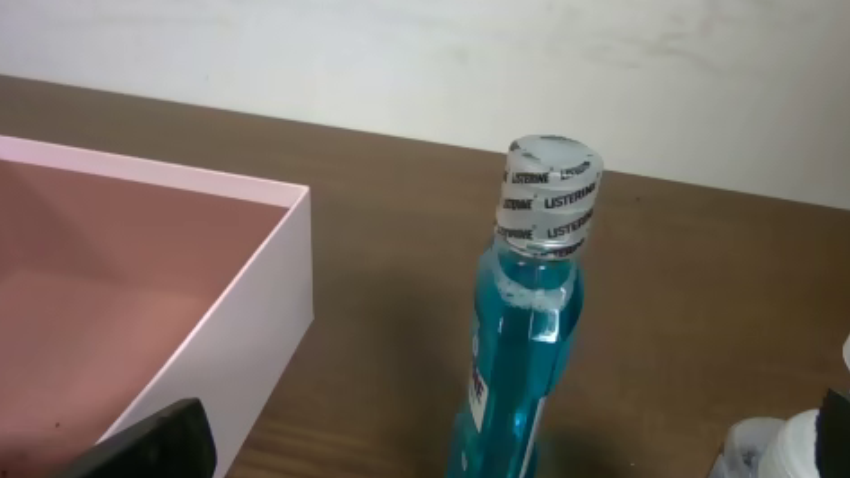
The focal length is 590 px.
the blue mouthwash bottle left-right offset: 1.0 cm right.
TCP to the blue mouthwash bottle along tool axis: 8.4 cm.
